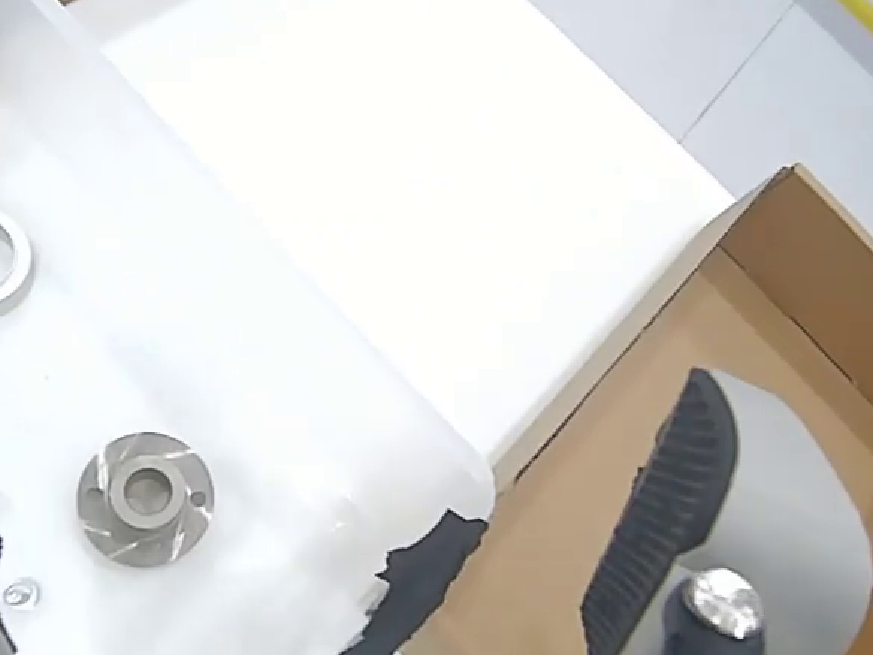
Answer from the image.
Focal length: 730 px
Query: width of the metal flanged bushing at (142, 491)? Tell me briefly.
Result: Looks like 5.5 cm.
